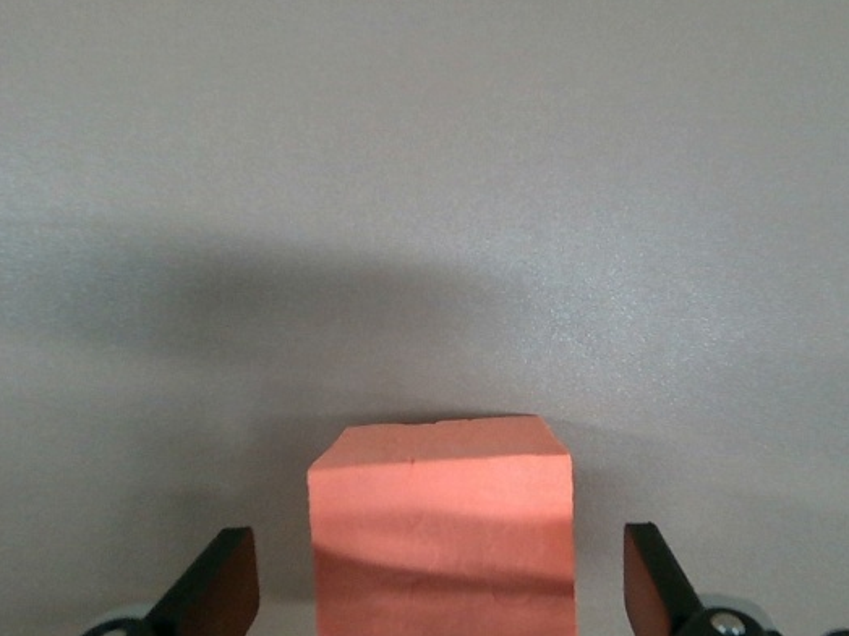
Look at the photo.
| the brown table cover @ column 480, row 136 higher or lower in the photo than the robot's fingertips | higher |
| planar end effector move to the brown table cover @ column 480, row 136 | right: 1.0 centimeters, up: 11.1 centimeters |
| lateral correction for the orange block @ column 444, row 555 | right: 0.2 centimeters |
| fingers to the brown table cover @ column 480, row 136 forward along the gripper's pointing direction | 4.5 centimeters |
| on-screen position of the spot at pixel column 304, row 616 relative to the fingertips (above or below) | below |
